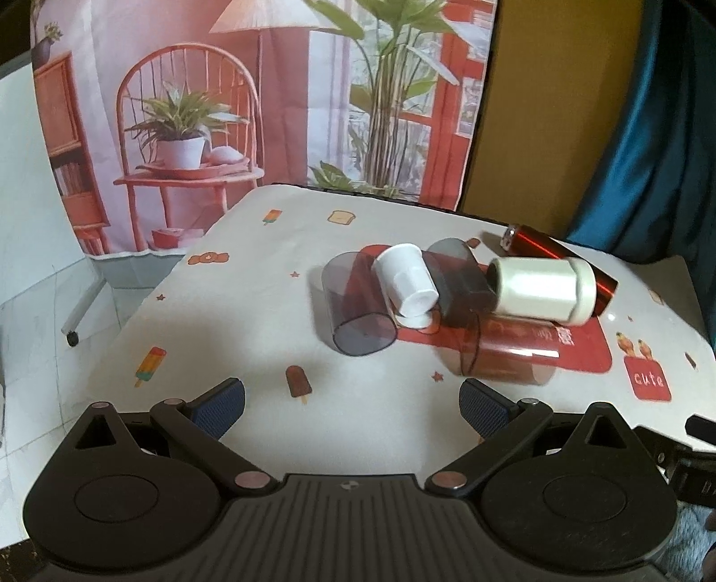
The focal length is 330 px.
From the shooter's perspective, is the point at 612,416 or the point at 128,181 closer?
the point at 612,416

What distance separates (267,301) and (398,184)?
1.689 ft

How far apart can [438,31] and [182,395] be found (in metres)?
0.76

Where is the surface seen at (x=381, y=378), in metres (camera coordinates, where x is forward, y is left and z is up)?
(0.319, -0.030, -0.074)

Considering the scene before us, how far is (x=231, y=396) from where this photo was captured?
118 mm

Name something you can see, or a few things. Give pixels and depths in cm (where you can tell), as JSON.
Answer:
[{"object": "cream cup", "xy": [544, 291], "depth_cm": 34.2}, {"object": "amber clear cup", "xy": [506, 354]}, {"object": "red metallic tumbler", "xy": [560, 253]}, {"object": "grey clear cup", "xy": [356, 309]}, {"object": "printed backdrop", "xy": [224, 112], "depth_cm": 63.2}, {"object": "dark cup", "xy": [457, 280], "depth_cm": 35.0}]

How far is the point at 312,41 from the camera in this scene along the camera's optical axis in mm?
526

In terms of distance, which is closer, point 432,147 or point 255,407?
point 255,407

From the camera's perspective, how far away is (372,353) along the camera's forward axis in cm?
34.0

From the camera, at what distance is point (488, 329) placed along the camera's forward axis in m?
0.29

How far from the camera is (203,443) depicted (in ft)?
0.23

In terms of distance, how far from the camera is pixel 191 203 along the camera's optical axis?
31.17 inches

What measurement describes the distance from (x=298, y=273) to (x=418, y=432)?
245mm

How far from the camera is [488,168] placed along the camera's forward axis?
26.54 inches

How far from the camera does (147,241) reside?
0.87 m

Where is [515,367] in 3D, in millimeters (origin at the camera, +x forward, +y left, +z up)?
(291, -158, -62)

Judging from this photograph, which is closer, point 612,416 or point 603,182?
point 612,416

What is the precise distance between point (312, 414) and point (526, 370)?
0.688 feet
